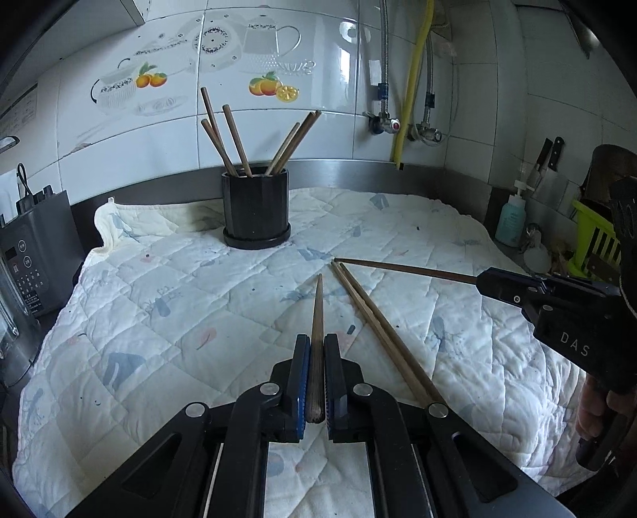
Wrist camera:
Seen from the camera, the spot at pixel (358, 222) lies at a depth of 46.7 cm.
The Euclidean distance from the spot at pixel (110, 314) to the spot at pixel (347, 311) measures 28.5 cm.
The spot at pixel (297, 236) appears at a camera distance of 40.3 cm.
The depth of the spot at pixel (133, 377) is 15.6 cm.
